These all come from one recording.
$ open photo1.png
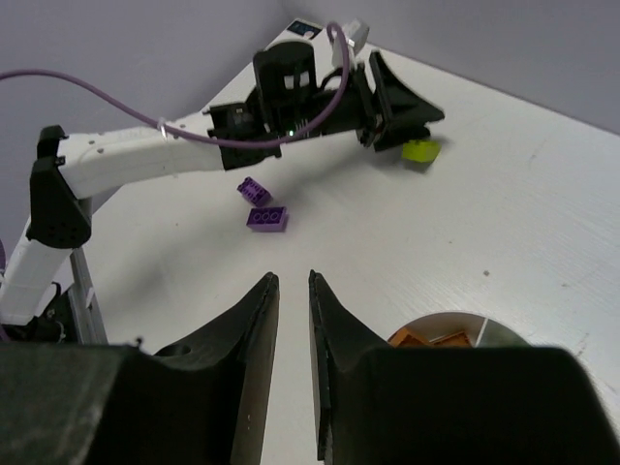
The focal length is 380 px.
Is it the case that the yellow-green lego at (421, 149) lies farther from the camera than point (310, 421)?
Yes.

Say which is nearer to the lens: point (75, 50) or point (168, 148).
Point (168, 148) is the nearer one.

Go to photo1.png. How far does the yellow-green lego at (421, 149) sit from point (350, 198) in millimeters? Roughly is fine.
They're about 118 millimetres apart.

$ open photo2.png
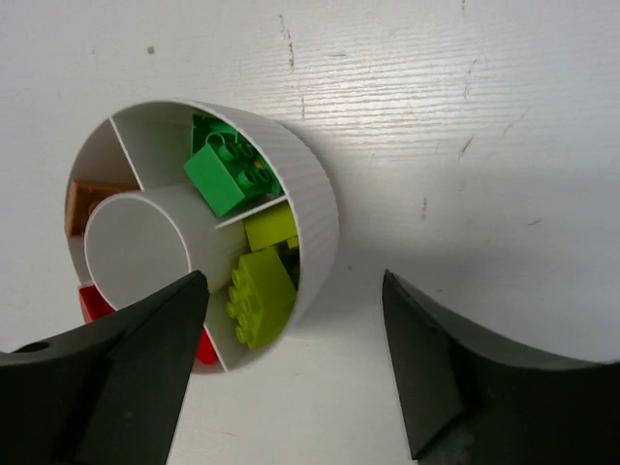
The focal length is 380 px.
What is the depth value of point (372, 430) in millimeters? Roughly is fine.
Maybe 292 millimetres.

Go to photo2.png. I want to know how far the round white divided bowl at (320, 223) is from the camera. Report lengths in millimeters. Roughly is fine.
The round white divided bowl at (320, 223) sits about 199 millimetres away.

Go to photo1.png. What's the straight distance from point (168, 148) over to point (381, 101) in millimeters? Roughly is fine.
Just about 261 millimetres.

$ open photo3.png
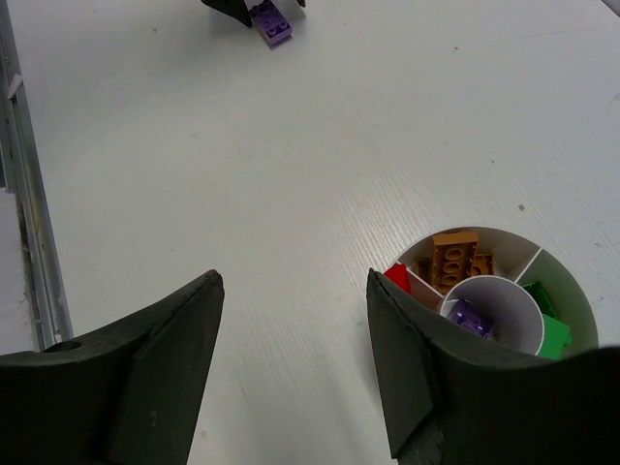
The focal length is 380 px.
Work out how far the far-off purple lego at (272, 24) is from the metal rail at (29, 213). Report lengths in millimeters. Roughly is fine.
That's roughly 389 millimetres.

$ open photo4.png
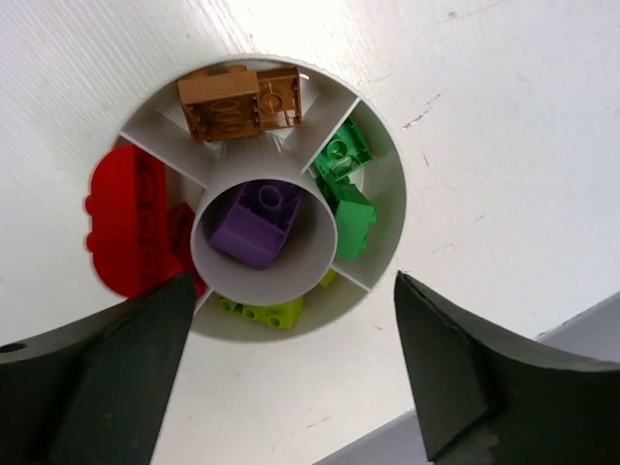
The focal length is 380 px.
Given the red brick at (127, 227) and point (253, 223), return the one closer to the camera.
That's the red brick at (127, 227).

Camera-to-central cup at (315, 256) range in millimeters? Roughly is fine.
180 millimetres from the camera.

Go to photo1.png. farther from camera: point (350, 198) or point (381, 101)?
Point (350, 198) is the farther one.

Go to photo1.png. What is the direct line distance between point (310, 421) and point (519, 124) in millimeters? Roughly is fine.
That's roughly 449 millimetres.

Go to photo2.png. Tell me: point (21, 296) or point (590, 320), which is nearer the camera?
The nearer one is point (590, 320).

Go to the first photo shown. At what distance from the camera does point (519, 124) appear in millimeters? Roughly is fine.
Its depth is about 485 millimetres.

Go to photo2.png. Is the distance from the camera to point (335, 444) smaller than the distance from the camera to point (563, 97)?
No.

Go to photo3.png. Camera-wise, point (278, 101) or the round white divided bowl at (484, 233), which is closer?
The round white divided bowl at (484, 233).

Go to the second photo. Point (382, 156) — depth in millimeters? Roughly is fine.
Estimated at 243 millimetres.

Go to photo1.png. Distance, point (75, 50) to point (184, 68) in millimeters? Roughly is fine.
209 millimetres or so.

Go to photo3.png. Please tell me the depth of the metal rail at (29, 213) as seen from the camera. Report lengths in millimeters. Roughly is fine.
About 471 millimetres from the camera.

